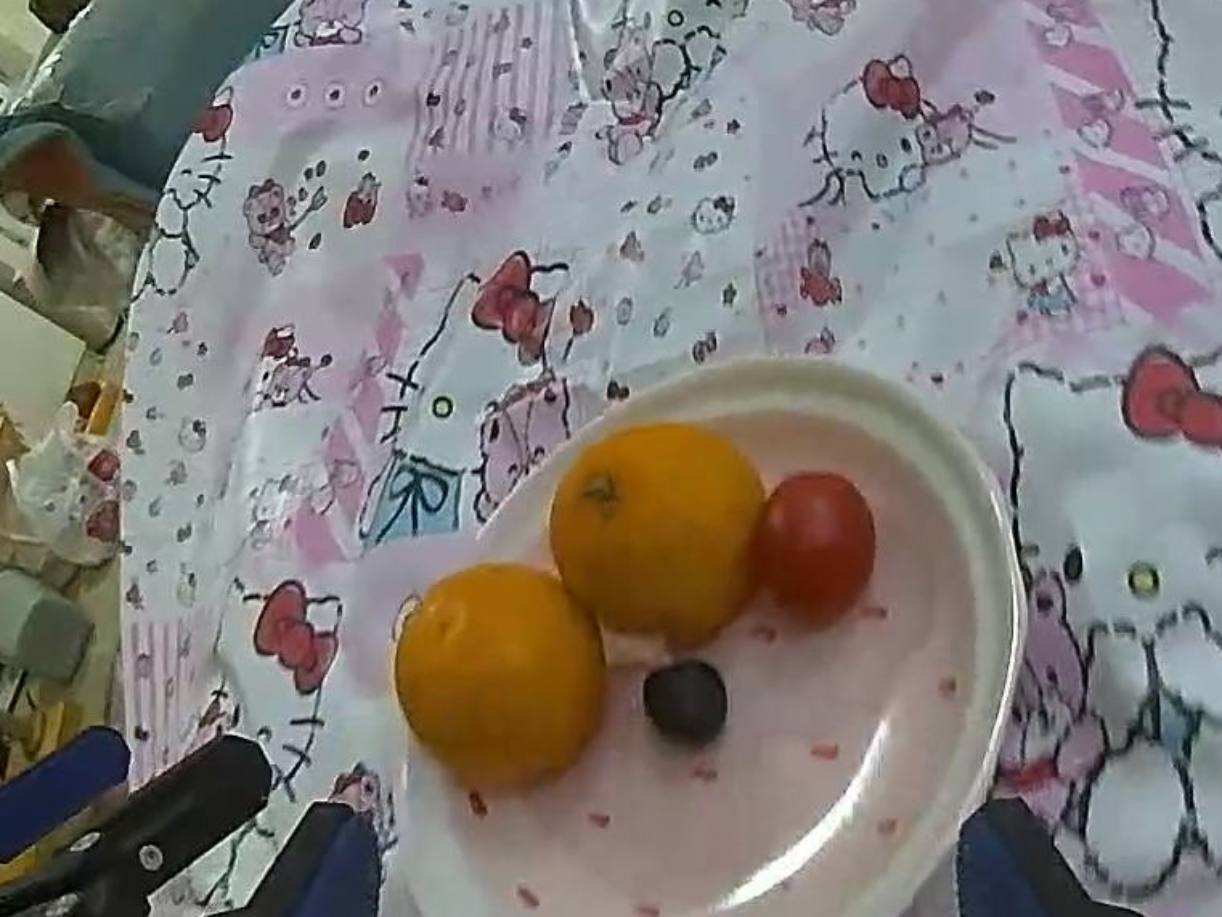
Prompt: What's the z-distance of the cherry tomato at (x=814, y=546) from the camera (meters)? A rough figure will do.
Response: 0.26 meters

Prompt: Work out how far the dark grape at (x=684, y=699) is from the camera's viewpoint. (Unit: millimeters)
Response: 267 millimeters

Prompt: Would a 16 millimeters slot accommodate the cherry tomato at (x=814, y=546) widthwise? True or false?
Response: false

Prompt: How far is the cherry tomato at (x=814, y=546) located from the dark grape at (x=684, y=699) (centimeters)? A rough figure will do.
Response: 5 centimeters

